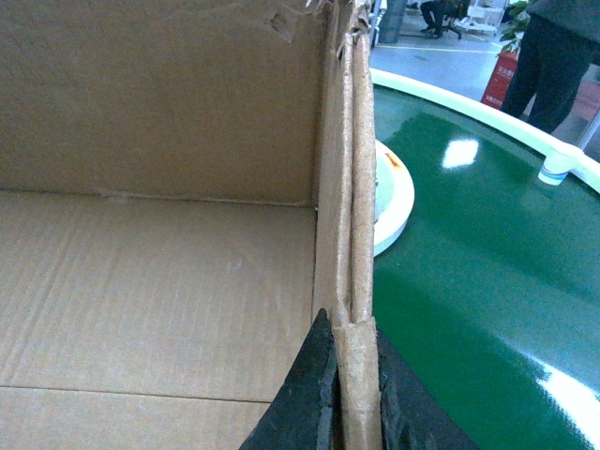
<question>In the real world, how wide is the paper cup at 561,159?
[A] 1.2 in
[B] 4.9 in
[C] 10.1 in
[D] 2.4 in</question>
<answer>D</answer>
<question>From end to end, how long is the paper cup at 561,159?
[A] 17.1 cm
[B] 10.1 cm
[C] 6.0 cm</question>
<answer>B</answer>
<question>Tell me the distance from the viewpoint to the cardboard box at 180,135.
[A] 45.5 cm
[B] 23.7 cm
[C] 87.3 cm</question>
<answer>B</answer>
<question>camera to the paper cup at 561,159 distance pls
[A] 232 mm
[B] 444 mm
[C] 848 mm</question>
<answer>C</answer>
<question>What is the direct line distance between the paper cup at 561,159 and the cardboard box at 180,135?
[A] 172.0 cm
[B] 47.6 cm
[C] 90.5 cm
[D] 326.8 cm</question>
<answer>C</answer>
